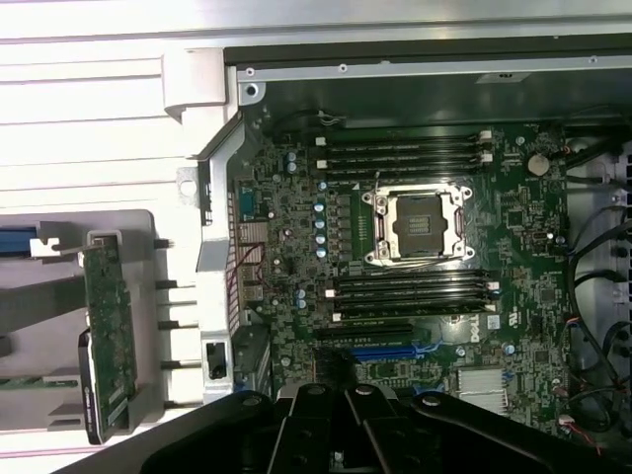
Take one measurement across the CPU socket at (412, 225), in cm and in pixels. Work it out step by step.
Real span ≈ 8.2 cm
Endpoints: (375, 227), (463, 223)
Span in the image = √((463 − 375)² + (227 − 223)²) = 88 px
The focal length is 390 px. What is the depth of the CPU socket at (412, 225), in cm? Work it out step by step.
Depth = focal length × real span ÷ span in the image = 390 × 8.2 ÷ 88 = 36.3 cm
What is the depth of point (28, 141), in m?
0.372
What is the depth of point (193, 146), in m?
0.210
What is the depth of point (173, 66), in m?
0.206
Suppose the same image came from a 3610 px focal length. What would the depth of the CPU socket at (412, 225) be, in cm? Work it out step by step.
Depth = focal length × real span ÷ span in the image = 3610 × 8.2 ÷ 88 = 336.4 cm
